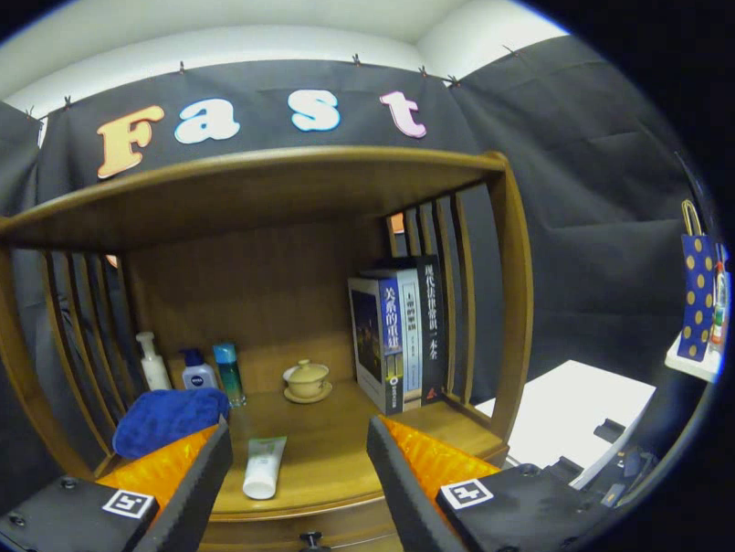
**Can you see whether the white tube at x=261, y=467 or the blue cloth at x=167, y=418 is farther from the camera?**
The blue cloth

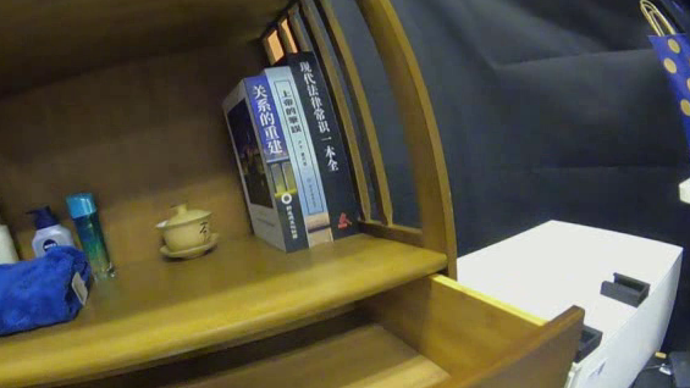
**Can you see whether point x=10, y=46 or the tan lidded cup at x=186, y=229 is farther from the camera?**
The tan lidded cup at x=186, y=229

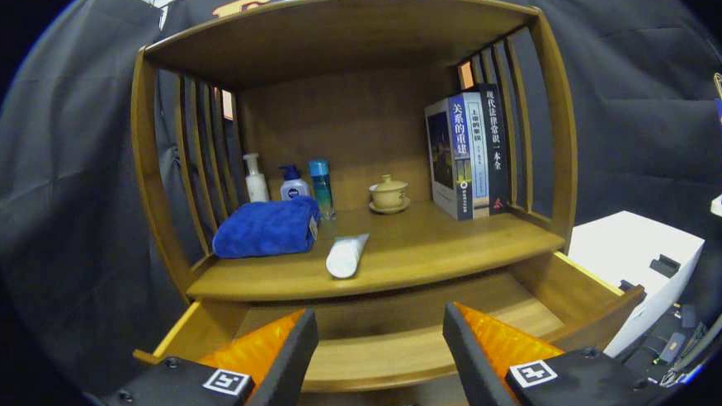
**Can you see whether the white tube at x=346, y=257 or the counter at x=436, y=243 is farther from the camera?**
The counter

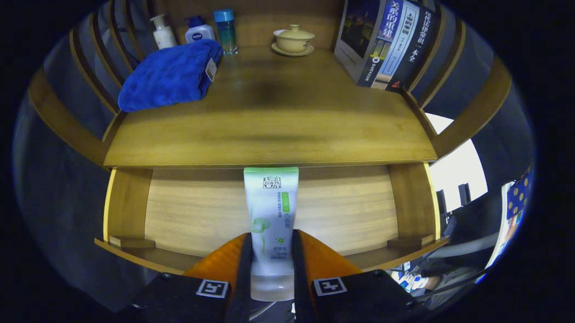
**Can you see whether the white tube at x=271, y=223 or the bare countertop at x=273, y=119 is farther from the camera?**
The bare countertop

